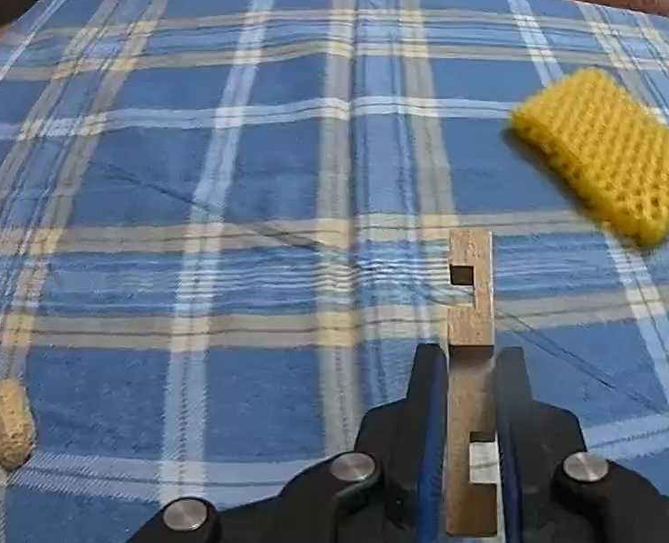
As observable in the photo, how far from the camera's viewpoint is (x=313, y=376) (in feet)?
0.527

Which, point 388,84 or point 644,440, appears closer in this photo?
point 644,440

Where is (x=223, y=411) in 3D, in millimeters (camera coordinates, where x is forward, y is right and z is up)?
(155, -33, -40)

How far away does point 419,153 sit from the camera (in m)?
0.213

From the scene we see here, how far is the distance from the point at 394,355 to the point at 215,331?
0.184ft

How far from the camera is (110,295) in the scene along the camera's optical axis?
0.180 m

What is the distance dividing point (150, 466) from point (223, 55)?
19.8cm

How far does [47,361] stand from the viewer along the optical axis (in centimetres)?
16.5

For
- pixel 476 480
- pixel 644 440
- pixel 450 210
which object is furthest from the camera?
pixel 450 210

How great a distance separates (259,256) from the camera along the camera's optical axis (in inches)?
7.34

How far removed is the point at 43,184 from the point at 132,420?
0.382 feet

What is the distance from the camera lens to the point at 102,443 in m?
0.150

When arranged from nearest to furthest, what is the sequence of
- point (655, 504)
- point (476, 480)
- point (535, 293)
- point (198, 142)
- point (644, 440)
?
1. point (655, 504)
2. point (476, 480)
3. point (644, 440)
4. point (535, 293)
5. point (198, 142)

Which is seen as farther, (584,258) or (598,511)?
(584,258)

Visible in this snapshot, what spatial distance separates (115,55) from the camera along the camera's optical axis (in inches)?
10.50

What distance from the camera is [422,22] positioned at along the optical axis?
27.5 centimetres

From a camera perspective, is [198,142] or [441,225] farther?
[198,142]

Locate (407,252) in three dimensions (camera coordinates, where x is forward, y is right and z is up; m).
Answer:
(0.185, 0.025, 0.006)

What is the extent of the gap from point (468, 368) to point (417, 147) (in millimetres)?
118

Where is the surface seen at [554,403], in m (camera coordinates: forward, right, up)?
(0.150, 0.063, -0.040)

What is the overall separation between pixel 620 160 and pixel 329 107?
0.408 feet

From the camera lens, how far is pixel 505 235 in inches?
7.38

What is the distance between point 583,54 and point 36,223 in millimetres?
280
